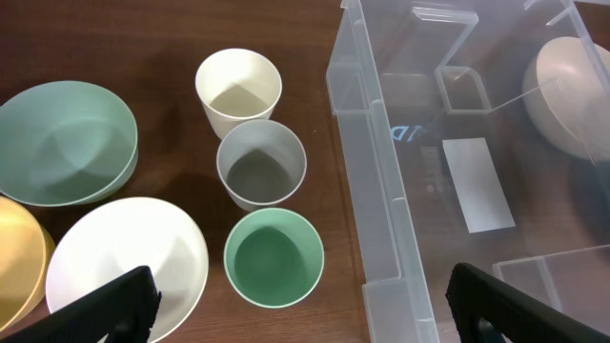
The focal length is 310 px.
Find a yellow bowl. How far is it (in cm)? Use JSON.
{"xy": [26, 242], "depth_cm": 27.4}
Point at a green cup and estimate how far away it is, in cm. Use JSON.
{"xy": [274, 249], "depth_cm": 31.7}
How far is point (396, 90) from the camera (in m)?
0.43
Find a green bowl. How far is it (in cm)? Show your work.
Location: (69, 129)
Opposite edges: (68, 81), (68, 204)
Size in the image = 204 - 81 = 123 px
True size ≈ 11.6 cm
Distance = focal length · true size / size in the image = 310 · 11.6 / 123 = 29.2 cm
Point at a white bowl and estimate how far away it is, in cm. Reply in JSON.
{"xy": [136, 232], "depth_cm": 28.9}
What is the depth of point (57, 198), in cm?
29.0
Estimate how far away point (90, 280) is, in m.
0.27
